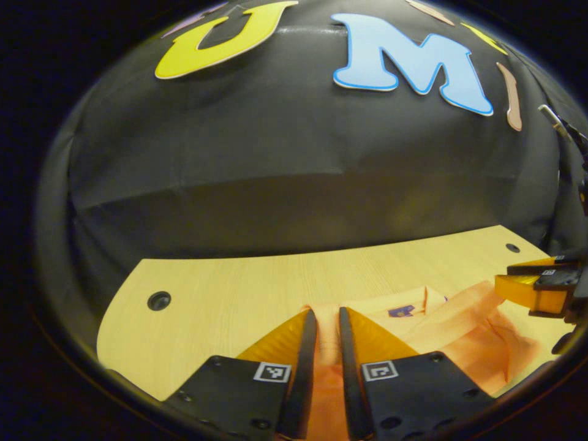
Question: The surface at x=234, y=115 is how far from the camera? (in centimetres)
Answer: 27.7 cm

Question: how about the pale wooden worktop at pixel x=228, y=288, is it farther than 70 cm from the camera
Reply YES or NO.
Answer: NO

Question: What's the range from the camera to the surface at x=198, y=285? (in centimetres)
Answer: 30.9 cm

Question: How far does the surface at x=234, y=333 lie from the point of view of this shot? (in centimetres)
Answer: 21.5 cm

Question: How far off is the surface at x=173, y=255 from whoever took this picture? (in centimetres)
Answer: 40.6 cm

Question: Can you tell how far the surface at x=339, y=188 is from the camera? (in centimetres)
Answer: 33.3 cm

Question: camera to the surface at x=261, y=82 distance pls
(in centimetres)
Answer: 25.3 cm

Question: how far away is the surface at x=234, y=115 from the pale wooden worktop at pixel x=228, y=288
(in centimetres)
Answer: 32.7 cm

